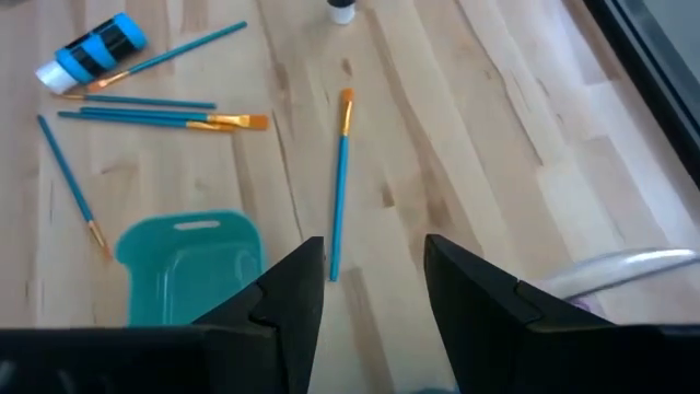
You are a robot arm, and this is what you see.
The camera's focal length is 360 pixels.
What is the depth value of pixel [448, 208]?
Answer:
It's 31.6 cm away.
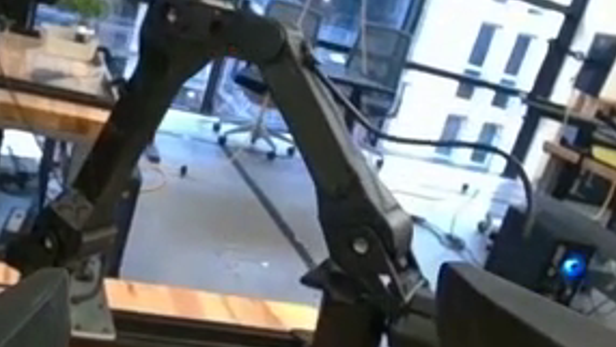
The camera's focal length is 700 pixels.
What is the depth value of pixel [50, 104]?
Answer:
It's 161.3 cm away.
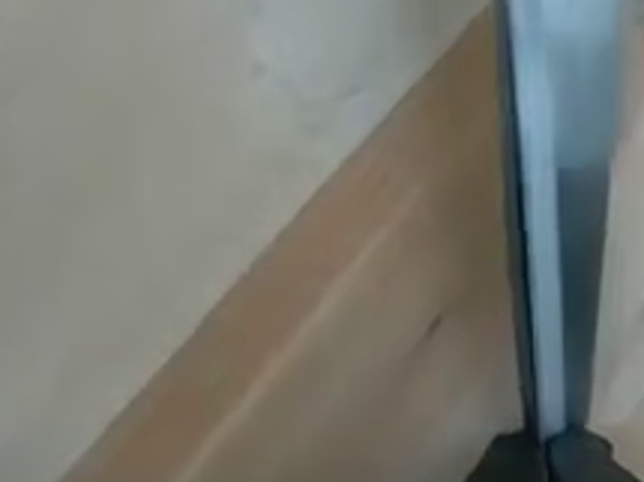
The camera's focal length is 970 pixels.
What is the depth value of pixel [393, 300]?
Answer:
It's 8.4 cm away.
